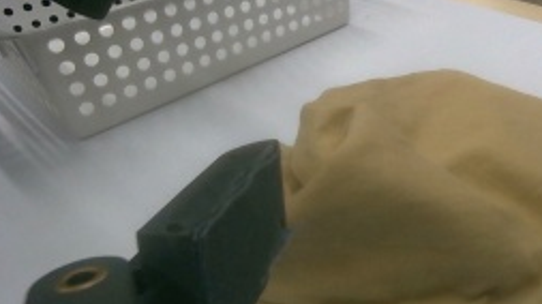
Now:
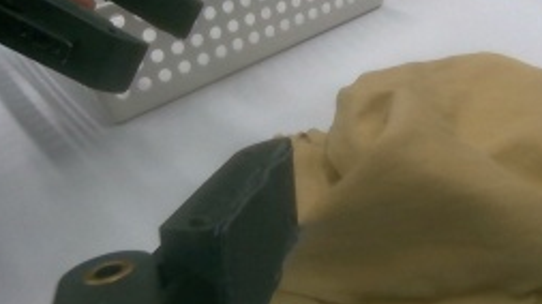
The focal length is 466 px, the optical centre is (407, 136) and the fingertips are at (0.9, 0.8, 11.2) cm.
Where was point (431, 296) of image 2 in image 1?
[389, 299]
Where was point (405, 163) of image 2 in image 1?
[362, 173]
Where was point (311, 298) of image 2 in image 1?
out of view
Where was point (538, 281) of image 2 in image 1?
[489, 283]
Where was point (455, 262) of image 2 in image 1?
[411, 266]
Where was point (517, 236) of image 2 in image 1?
[468, 240]
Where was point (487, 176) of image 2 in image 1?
[441, 185]
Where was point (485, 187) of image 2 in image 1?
[438, 195]
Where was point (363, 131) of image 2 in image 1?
[324, 144]
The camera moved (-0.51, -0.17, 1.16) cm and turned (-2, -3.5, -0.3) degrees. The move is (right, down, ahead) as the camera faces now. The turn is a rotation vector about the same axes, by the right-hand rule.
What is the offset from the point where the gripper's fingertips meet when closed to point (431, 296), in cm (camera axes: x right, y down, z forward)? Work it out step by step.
Same point in image 1: (389, 299)
Lens distortion: small
Without the rotation = (389, 299) rotated by (2, 3.5, 0.3) degrees = (417, 281)
Parallax in y = 281 − 296 = -15 px
Pixels from centre = 281 − 136 = 145 px
Depth = (focal length × move down − pixels from centre × move ahead) / parallax = (466 × (-0.17) − 145 × 1.16) / (-15) = (-79.22 − 168.2) / (-15) = -247.42 / (-15) = 16.5 cm
Right of the camera = (x − centre x) × depth / focal length = (431 − 407) × 16.5 / 466 = 0.8 cm
Down from the camera = (y − centre y) × depth / focal length = (296 − 136) × 16.5 / 466 = 5.7 cm
Offset = (right, down, depth) − fingertips = (0.8, 5.7, 16.5) − (0.9, 0.8, 11.2) = (-0.1, 4.9, 5.3) cm
Would closing now pinch that exact spot? no
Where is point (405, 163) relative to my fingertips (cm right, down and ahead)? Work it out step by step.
Same point in image 1: (362, 173)
Lens distortion: small, but the point shifts too little to triangulate reliably
Depth by eye ≈ 15.6 cm
Right of the camera = (x − centre x) × depth / focal length = (405 − 407) × 15.6 / 466 = -0.1 cm
Down from the camera = (y − centre y) × depth / focal length = (163 − 136) × 15.6 / 466 = 0.9 cm
Offset = (right, down, depth) − fingertips = (-0.1, 0.9, 15.6) − (0.9, 0.8, 11.2) = (-1.0, 0.1, 4.4) cm
Would closing now pinch that exact spot? no
